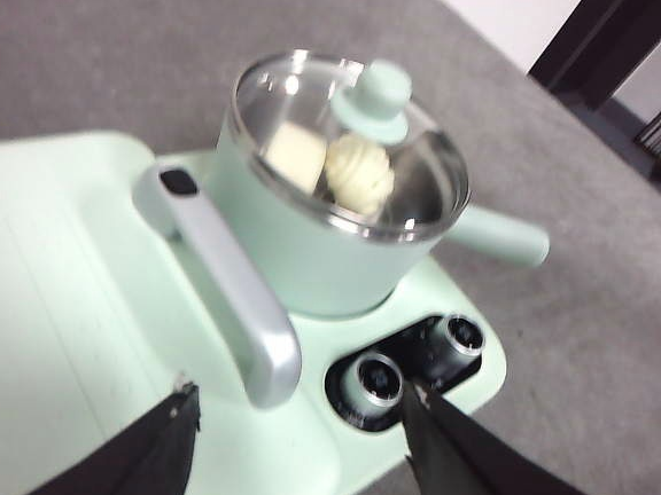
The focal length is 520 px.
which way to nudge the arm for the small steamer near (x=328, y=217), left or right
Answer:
right
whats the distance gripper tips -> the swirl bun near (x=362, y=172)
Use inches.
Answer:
8.9
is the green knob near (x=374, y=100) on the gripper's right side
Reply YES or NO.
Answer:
YES.
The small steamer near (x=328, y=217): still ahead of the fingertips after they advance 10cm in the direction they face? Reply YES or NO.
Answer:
YES.
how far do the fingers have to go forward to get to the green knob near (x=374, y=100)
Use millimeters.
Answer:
201
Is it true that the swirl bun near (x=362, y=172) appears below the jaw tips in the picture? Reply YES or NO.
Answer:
NO.
